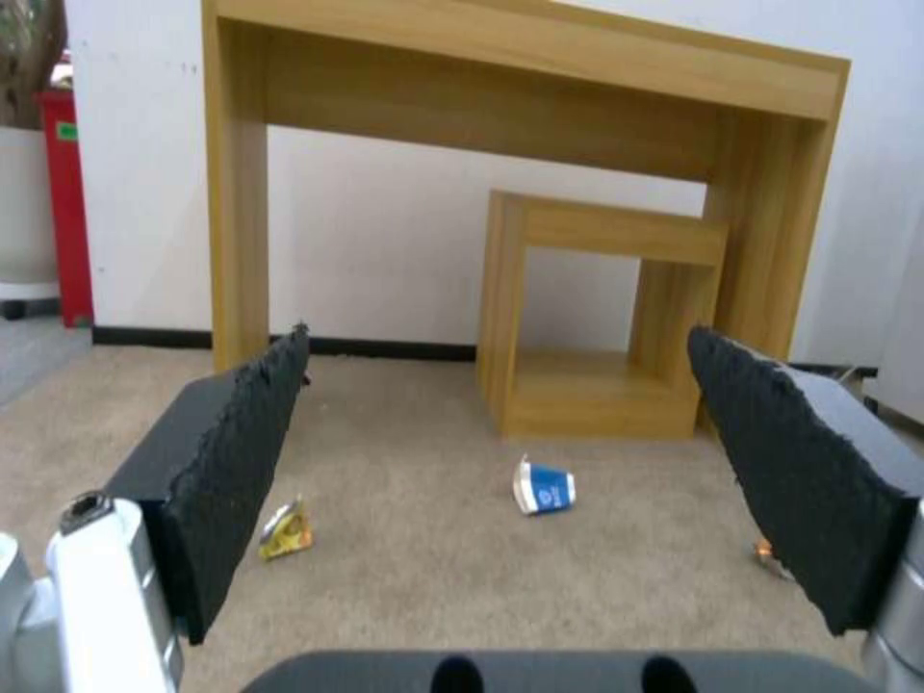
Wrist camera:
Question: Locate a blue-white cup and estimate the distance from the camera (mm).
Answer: (544, 486), 963mm

